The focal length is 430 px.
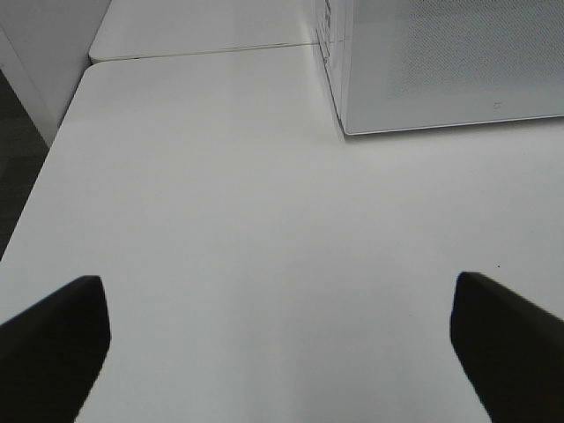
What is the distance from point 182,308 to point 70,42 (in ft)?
1.50

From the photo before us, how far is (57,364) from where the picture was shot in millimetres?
95

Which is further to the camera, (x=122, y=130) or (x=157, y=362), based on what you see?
(x=122, y=130)

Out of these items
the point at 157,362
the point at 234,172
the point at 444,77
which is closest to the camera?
the point at 157,362

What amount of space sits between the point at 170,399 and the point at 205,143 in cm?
29.5

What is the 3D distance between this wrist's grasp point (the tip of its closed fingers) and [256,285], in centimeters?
27.6

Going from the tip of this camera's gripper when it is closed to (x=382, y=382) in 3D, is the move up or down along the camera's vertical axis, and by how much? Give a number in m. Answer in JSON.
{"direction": "down", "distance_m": 0.110}

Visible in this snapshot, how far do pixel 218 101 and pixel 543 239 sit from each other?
1.335 feet

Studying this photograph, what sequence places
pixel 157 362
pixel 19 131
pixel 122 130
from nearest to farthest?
pixel 157 362 < pixel 122 130 < pixel 19 131

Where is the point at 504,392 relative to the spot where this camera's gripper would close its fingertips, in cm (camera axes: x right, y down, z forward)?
(5.0, 1.3, -2.2)

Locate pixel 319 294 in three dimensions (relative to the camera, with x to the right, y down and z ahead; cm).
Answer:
(3.4, 9.0, 38.1)

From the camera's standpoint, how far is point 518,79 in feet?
1.49

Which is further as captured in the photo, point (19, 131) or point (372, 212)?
point (19, 131)

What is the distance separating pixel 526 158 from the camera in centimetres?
47.0

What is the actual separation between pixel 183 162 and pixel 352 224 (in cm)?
21.2

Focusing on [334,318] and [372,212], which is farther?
[372,212]

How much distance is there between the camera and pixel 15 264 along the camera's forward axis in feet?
1.41

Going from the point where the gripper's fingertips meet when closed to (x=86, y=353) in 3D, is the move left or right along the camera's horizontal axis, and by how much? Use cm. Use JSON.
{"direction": "left", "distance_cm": 4.7}

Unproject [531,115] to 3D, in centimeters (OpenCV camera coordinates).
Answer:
(28.1, -8.5, 49.1)

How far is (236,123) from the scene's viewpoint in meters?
0.55

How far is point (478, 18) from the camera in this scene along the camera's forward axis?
0.40 metres

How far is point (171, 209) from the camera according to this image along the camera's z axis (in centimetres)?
46.2

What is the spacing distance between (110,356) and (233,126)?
0.980ft

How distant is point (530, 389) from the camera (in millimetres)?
89

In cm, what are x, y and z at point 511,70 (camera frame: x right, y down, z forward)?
(23.4, -12.3, 44.5)

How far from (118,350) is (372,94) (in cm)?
33.8

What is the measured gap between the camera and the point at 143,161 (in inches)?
20.33
